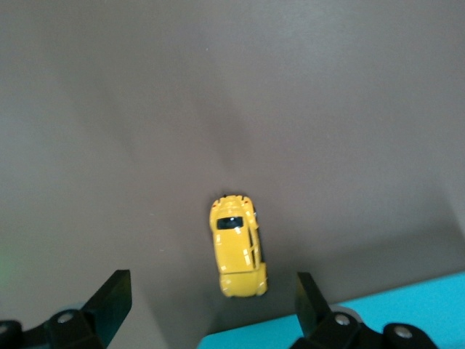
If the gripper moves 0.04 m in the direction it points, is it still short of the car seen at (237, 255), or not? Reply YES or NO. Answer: YES.
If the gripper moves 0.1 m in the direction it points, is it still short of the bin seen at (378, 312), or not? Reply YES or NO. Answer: NO.
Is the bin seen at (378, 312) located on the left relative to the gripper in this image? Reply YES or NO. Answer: NO.
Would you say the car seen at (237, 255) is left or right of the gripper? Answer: My answer: right.
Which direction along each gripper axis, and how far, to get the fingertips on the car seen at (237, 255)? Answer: Go 0.014 m to the right, 0.027 m down and 0.097 m forward.
